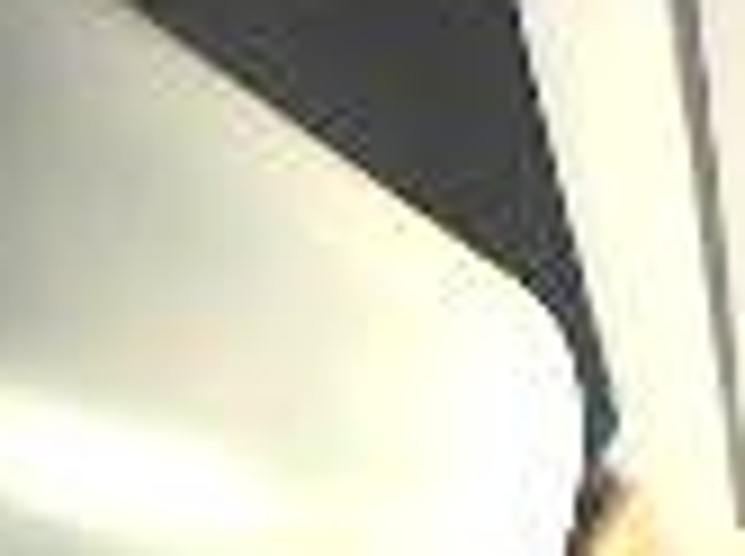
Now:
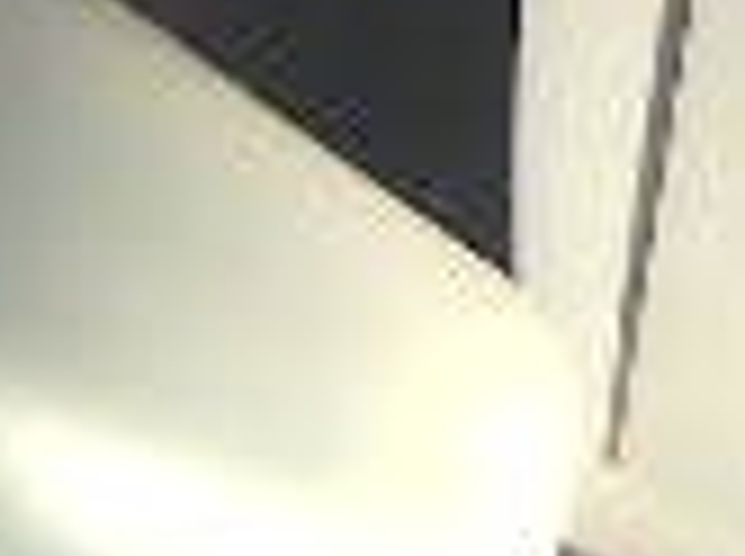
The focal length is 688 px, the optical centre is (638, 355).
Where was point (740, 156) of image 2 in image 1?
out of view
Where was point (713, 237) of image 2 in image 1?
out of view
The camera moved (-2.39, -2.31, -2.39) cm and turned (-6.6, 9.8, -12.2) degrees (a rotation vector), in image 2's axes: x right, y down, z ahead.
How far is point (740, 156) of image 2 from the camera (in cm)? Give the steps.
Match in image 1: out of view, so can't triangulate
Depth ~ 61.8 cm
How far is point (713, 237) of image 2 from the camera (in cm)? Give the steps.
Match in image 1: out of view, so can't triangulate
Depth ~ 69.4 cm
